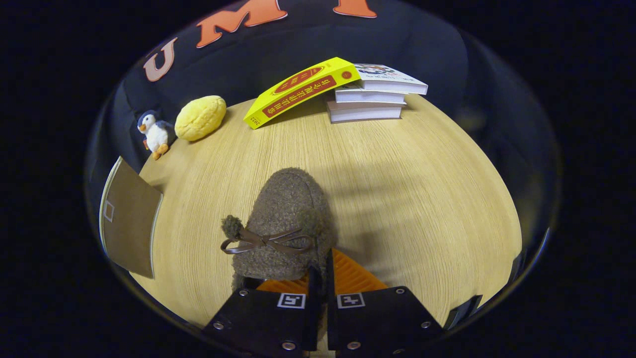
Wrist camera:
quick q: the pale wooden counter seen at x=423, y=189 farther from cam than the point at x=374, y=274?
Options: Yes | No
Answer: Yes
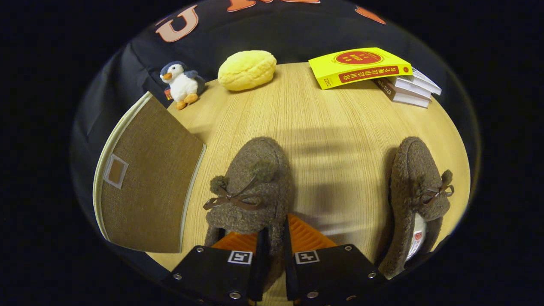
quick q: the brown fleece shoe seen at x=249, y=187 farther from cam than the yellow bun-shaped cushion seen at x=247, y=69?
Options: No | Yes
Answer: No
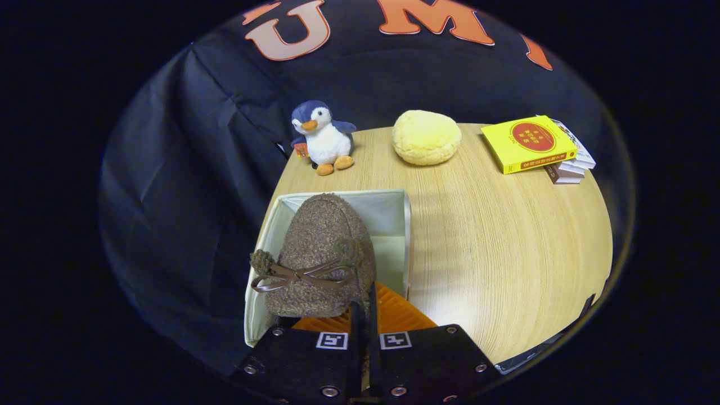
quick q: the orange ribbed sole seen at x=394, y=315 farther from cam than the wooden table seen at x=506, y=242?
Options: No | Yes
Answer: No
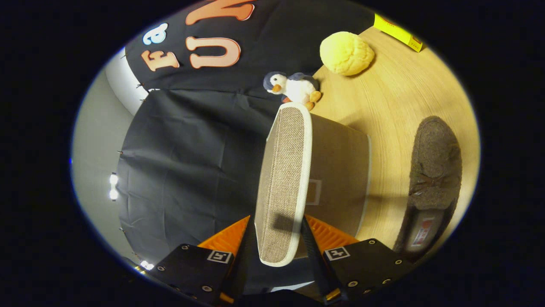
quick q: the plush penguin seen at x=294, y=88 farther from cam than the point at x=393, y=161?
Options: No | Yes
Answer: Yes
